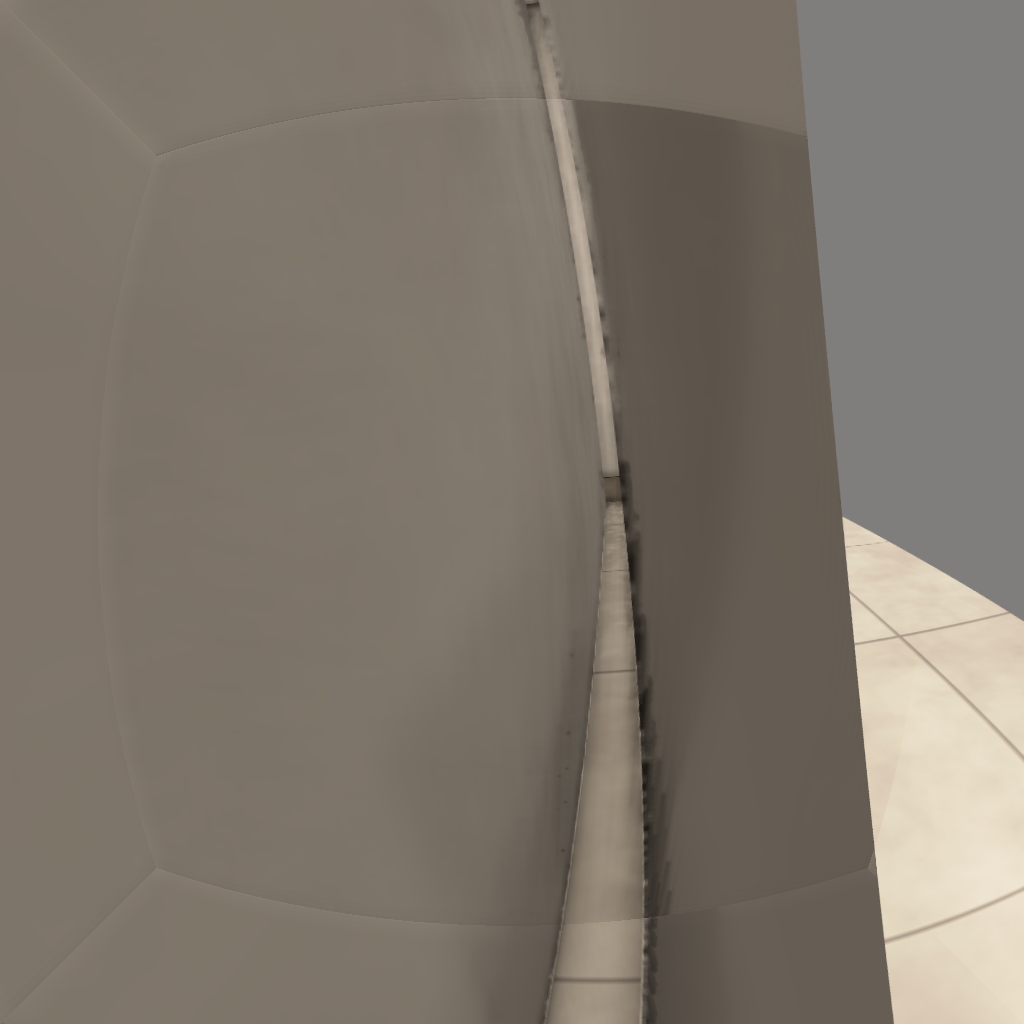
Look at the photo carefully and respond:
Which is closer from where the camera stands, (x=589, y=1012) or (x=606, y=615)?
(x=589, y=1012)

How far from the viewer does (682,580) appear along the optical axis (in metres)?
0.07

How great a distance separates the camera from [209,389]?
87 mm

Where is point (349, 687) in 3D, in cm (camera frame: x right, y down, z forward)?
(-4.3, 4.6, 12.8)

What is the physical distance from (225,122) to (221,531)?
0.09 metres

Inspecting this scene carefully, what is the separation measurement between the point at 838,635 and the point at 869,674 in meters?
0.93

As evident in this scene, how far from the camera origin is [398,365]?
18.1 centimetres

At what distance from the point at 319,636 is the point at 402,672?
1.94 inches

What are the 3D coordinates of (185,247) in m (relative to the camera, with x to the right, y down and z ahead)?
(-0.062, -0.050, 0.078)

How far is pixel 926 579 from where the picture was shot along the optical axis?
3.241 ft

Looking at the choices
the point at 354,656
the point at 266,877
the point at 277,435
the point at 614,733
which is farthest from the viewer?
the point at 614,733

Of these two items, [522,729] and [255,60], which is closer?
[255,60]

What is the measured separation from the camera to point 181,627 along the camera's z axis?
7.6 cm

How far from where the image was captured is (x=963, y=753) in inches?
17.81

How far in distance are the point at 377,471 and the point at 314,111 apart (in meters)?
0.12

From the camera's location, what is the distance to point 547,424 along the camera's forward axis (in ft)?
1.92

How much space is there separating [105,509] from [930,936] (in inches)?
23.75

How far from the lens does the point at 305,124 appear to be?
11.6 centimetres

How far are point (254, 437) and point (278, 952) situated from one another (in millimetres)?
111

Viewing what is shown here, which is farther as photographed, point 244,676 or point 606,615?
point 606,615

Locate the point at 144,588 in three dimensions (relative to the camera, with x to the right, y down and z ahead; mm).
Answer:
(-58, 12, 69)

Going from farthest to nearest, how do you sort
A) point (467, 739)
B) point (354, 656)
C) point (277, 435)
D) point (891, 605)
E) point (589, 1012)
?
point (891, 605) > point (589, 1012) > point (467, 739) > point (354, 656) > point (277, 435)

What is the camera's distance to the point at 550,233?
3.265ft
